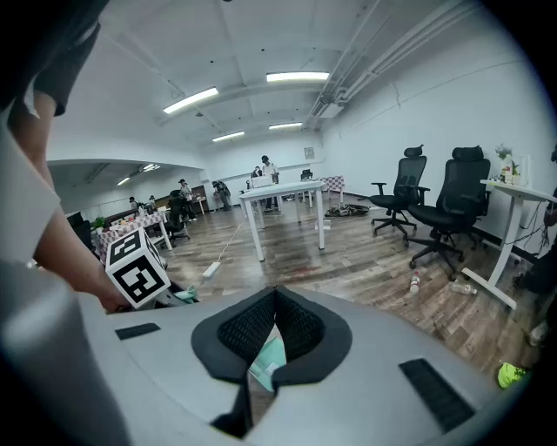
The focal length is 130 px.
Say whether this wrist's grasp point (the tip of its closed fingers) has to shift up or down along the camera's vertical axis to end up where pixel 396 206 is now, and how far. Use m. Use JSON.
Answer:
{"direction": "up", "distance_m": 0.233}

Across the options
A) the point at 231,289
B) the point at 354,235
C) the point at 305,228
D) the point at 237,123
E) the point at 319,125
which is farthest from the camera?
the point at 319,125

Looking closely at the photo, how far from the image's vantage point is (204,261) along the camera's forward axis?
161.0cm

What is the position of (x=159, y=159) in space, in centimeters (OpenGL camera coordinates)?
(-346.5, 182.0, -291.0)

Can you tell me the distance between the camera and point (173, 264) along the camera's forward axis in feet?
5.288

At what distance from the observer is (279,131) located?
5227mm

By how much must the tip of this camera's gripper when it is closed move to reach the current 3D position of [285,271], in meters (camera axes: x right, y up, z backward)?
(0.090, -0.432, -1.109)

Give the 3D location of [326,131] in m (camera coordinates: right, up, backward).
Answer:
(2.131, 3.770, -4.721)

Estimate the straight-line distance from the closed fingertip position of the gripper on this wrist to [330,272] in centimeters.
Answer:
115.3

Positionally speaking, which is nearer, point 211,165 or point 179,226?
point 179,226

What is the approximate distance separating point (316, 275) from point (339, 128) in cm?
504.4

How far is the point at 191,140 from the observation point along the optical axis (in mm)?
4450

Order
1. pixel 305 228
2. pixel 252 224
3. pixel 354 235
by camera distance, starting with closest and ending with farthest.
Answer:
pixel 252 224
pixel 354 235
pixel 305 228

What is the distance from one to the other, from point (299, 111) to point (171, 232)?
5682 millimetres

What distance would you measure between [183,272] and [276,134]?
605.8 cm

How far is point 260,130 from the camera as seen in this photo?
505.0cm

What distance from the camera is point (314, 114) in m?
3.721

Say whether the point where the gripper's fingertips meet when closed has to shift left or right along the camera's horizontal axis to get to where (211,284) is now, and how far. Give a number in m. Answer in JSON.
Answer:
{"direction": "left", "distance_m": 0.637}

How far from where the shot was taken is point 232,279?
47.69 inches

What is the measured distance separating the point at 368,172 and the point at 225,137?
4917 mm

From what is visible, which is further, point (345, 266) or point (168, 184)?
point (168, 184)

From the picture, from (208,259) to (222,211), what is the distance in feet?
13.694

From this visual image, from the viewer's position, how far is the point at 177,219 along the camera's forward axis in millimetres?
2339

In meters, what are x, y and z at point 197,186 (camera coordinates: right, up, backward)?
(-3.652, 1.596, -5.481)

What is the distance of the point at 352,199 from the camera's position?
3731 mm

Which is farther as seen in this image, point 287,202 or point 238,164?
point 238,164

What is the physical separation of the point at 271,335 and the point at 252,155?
20.131 ft
